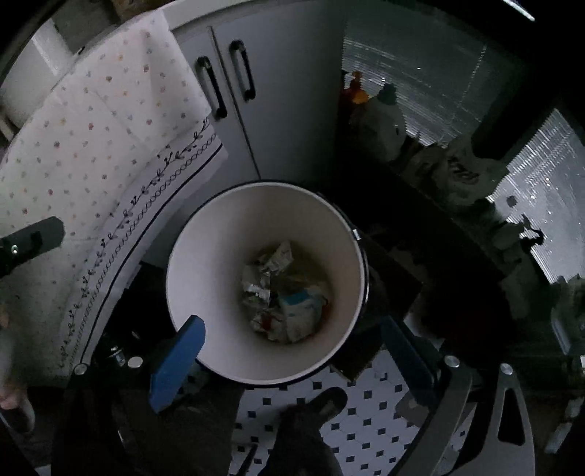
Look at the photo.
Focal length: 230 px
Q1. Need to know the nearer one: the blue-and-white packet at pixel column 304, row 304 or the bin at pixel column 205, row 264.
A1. the bin

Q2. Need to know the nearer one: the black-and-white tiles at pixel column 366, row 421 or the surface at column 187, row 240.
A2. the surface at column 187, row 240

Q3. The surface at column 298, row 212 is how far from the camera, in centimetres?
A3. ~30.6 centimetres

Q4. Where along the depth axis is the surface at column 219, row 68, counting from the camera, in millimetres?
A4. ~237 millimetres

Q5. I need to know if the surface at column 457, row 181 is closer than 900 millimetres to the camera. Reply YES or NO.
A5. YES

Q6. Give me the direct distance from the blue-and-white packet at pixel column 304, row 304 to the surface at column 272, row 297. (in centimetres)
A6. ~7.2 centimetres

